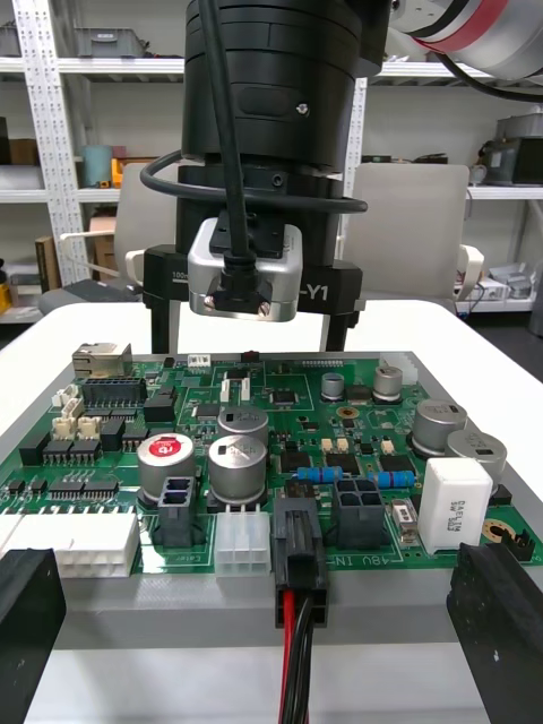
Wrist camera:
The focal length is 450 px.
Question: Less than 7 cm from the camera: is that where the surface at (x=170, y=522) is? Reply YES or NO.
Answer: NO

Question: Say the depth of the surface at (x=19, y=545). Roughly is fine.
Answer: Close to 11 cm.

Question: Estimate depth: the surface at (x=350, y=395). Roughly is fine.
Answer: The surface at (x=350, y=395) sits about 20 cm away.

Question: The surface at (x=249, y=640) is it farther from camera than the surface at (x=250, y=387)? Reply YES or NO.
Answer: NO

